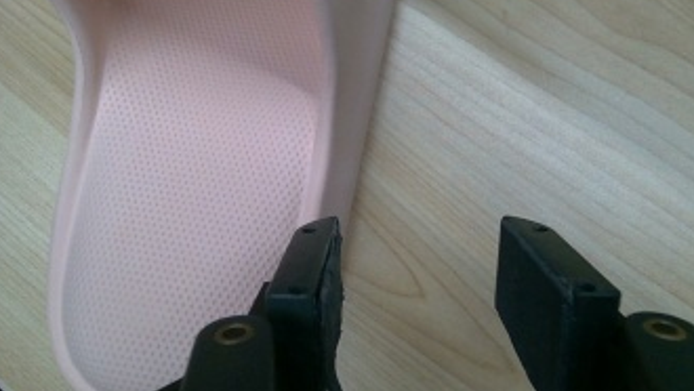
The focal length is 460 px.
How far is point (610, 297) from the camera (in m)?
0.070
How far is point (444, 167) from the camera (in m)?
0.165
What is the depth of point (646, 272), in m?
0.158
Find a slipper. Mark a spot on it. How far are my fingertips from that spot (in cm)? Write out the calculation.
Where the fingertips would meet: at (418, 247), depth ≈ 11.2 cm
Slipper: at (230, 55), depth ≈ 14.6 cm
Ahead = object depth - fingertip depth = 14.6 - 11.2 = 3.4 cm
Right of the fingertips ≈ -5.7 cm
Down from the fingertips ≈ -5.9 cm
Total distance = √(ahead² + right² + down²) = √(3.4² + (-5.7)² + (-5.9)²) = 8.9 cm
